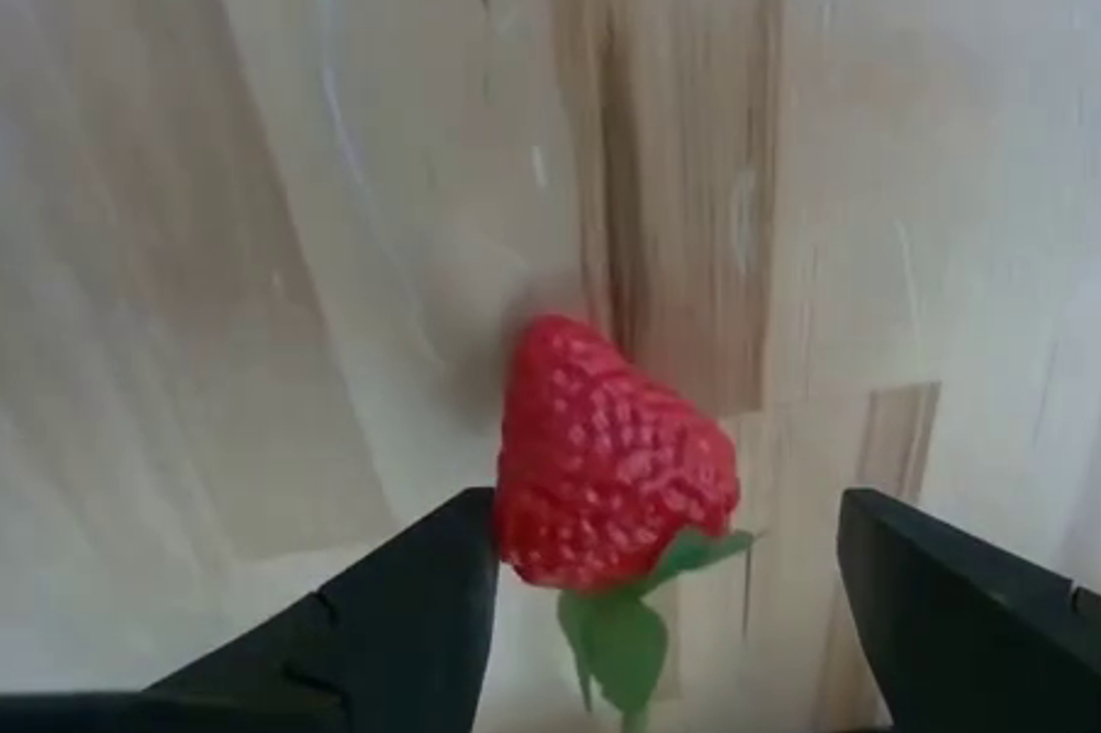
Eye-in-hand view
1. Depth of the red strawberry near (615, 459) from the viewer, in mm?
About 99 mm.
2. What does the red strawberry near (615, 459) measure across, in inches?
About 1.2 in.
